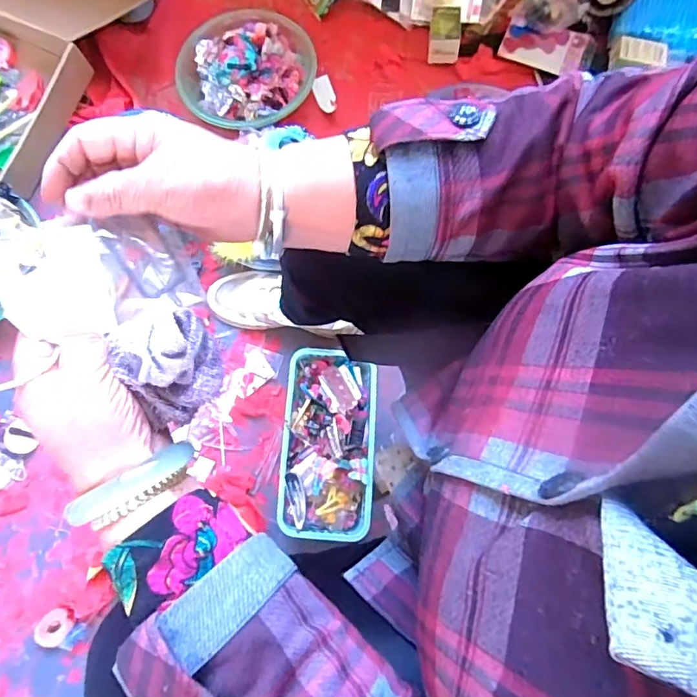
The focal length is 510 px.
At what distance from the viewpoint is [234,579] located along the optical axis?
25.6 centimetres

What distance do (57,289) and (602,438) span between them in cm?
27.6

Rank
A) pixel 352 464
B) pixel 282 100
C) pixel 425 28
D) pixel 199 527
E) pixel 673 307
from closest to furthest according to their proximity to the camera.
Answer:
pixel 673 307
pixel 199 527
pixel 352 464
pixel 282 100
pixel 425 28

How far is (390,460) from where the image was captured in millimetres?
548

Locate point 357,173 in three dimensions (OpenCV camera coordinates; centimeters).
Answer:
(0.3, -10.0, 29.1)

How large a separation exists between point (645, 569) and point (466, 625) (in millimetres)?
102

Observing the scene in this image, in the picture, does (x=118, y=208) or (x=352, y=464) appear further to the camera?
(x=352, y=464)

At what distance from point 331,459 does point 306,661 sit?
0.462 m

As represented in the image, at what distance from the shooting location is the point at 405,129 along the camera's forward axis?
286 mm

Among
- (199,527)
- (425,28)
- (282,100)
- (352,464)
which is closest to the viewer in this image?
(199,527)

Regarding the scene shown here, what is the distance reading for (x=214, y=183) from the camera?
0.876 ft

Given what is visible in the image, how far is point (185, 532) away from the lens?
0.256 meters

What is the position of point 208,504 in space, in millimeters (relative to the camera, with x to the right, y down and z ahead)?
(-79, 86, 279)

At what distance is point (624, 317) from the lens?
0.702ft

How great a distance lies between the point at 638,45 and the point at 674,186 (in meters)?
0.920

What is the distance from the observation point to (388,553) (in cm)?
41.0

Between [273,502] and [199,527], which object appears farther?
[273,502]

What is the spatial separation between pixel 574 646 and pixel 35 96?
1042 mm

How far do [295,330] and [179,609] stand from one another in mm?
606

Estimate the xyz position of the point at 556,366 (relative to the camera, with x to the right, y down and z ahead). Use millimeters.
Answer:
(90, 7, 239)

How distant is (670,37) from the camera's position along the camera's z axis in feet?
3.130

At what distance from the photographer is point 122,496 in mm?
252

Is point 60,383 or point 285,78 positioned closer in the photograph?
point 60,383
